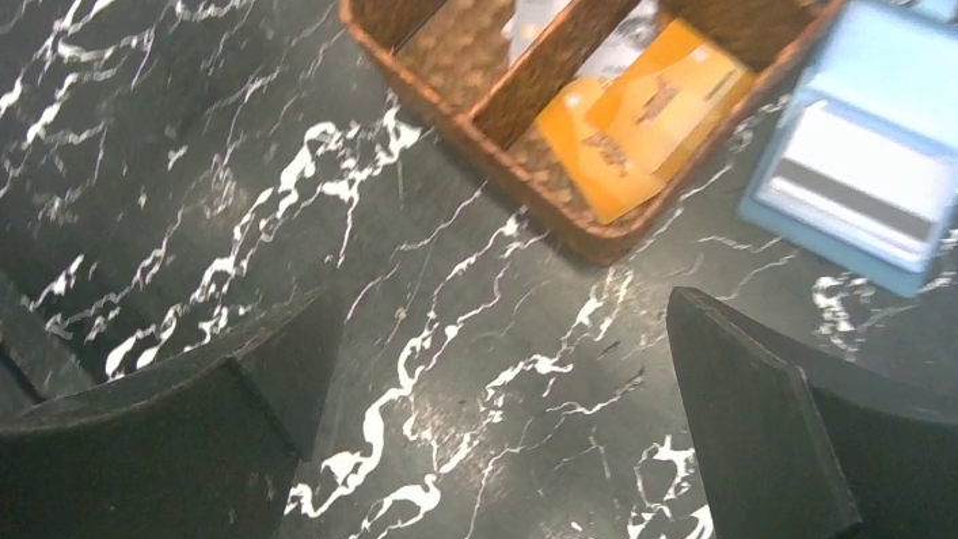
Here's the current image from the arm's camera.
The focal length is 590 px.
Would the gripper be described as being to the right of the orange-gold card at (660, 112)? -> no
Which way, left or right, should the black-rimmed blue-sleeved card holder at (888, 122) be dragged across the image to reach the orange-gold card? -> left
